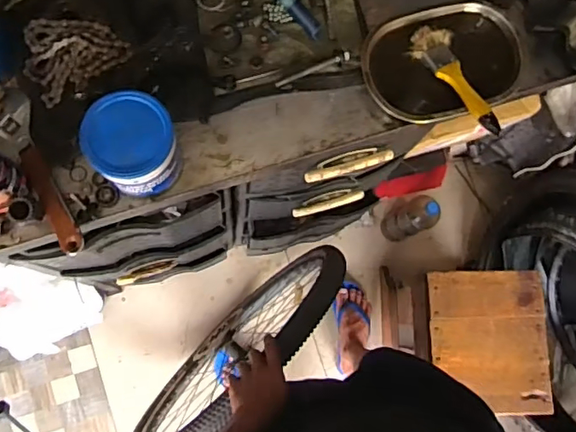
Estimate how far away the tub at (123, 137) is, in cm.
63.6
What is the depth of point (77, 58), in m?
0.659
